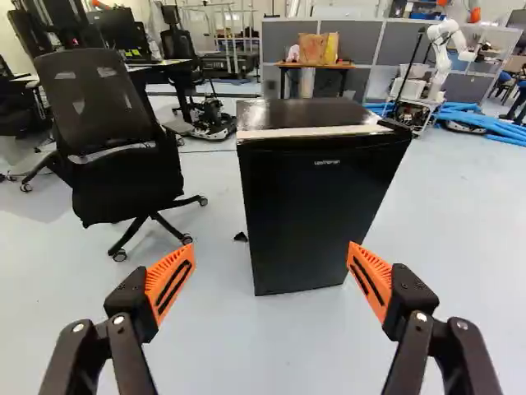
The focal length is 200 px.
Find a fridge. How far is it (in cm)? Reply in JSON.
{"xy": [321, 201], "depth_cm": 60.3}
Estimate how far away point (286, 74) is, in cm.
310.9
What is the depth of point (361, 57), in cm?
269.7
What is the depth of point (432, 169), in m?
1.859
